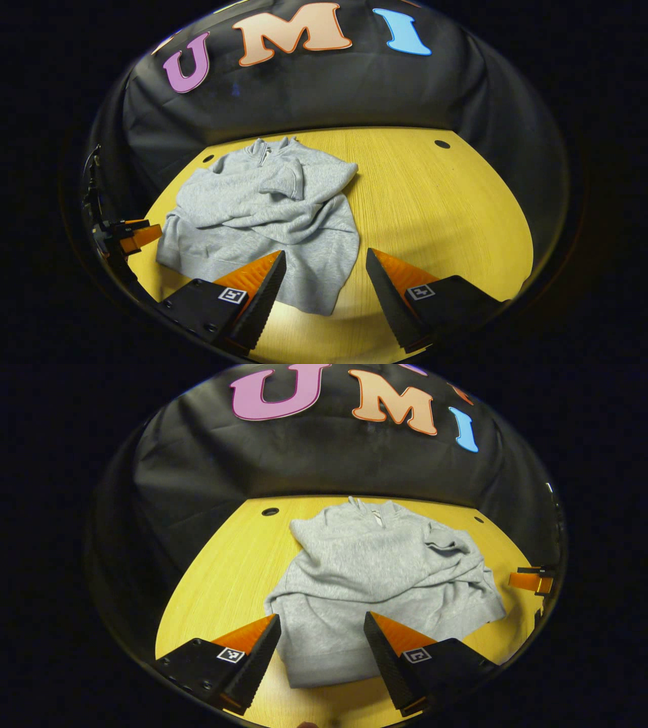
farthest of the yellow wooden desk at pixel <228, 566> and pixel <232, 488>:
pixel <232, 488>
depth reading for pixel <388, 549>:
0.25 m
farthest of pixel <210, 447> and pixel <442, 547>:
pixel <210, 447>
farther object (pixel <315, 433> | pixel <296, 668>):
pixel <315, 433>
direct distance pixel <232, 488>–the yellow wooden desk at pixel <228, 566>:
0.36 m
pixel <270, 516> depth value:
0.43 m
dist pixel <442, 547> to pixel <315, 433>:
0.45 m
